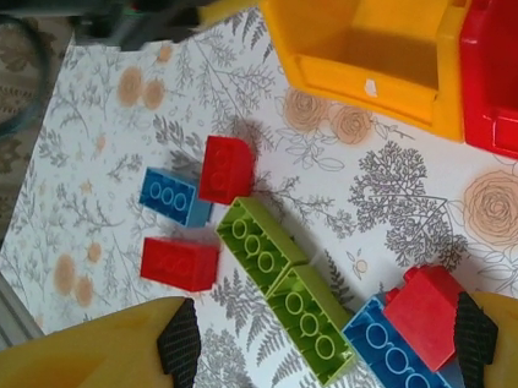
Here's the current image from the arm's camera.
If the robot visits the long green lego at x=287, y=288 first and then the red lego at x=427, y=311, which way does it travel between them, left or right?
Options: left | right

right

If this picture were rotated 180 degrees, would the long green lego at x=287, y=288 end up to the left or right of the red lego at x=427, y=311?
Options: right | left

right

